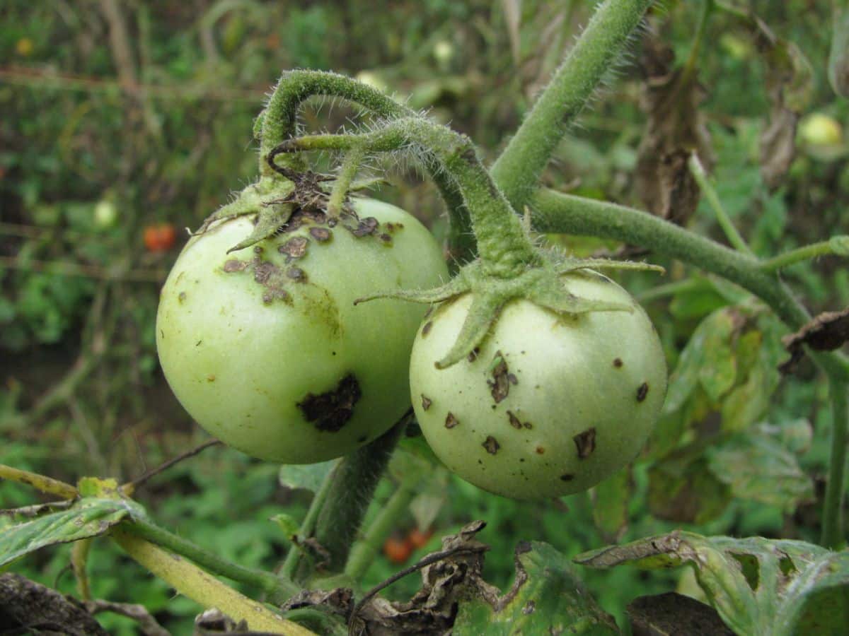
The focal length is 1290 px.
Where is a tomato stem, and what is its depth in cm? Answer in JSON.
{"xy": [467, 175], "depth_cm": 24.7}
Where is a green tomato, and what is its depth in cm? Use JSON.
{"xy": [296, 331], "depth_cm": 24.9}
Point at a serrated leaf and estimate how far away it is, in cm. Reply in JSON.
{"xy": [760, 470], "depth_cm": 38.7}
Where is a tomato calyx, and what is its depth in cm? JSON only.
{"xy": [515, 289], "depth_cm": 24.5}
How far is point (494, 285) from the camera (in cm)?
24.5
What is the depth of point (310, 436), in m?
0.259
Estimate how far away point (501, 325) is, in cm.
24.2
